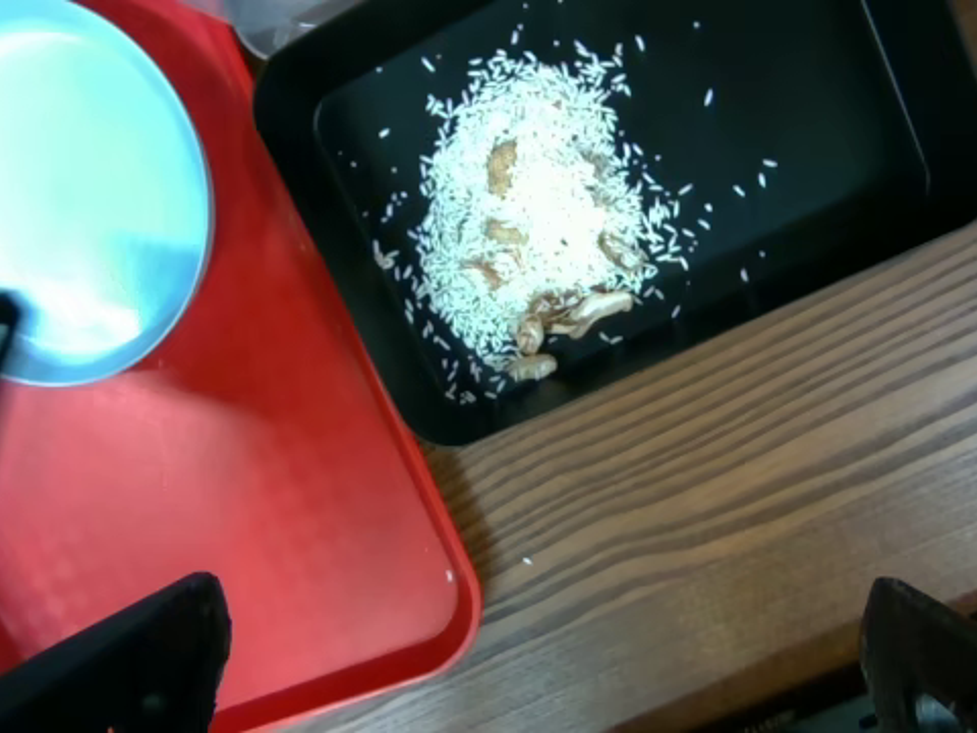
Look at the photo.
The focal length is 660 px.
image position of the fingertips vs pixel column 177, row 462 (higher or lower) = Lower.
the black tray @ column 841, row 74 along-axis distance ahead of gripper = 0.244 meters.
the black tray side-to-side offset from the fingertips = Right by 0.129 meters.
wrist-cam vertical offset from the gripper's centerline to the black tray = Up by 0.068 meters.
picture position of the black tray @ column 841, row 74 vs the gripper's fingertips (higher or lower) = Higher.
